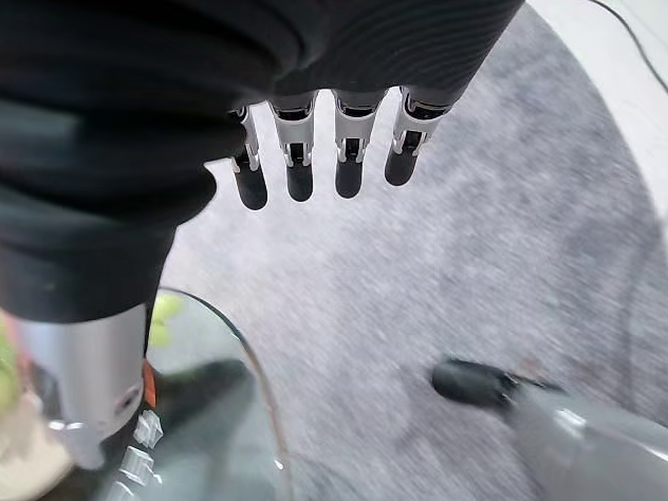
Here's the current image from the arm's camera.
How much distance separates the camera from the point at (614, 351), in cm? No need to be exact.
55 centimetres

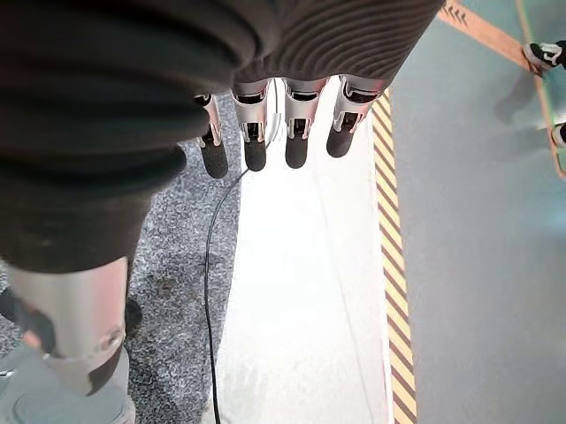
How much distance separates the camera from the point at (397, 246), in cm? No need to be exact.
87 centimetres

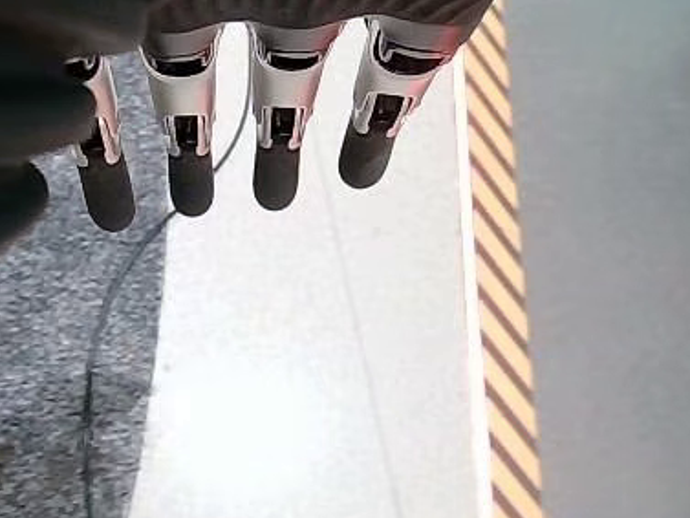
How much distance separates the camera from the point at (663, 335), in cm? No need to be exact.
108 centimetres

